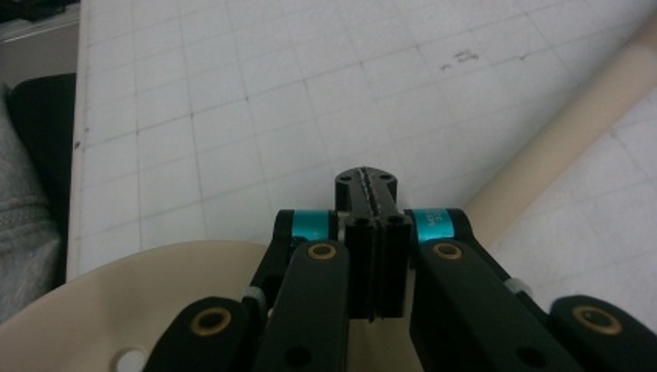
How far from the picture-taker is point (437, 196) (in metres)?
0.108

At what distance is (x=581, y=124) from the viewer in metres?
0.105

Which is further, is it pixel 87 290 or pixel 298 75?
pixel 298 75

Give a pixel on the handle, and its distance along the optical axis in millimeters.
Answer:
(575, 130), 105 millimeters

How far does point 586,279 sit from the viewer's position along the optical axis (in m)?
0.093

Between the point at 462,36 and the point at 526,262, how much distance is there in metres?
0.088

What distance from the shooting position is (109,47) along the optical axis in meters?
0.156

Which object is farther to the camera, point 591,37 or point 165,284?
point 591,37

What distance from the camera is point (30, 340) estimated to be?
0.091 metres

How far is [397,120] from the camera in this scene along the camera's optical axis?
12.1 centimetres

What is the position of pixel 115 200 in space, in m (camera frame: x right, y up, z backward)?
(-0.078, -0.006, -0.123)

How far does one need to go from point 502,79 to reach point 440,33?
31 millimetres

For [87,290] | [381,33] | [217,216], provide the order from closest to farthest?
[87,290], [217,216], [381,33]

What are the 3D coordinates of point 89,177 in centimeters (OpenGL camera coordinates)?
(-9.2, 0.3, -12.8)

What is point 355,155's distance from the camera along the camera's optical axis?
0.384ft

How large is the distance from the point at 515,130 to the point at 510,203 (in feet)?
0.102

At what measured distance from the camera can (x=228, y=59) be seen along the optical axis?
0.468 feet
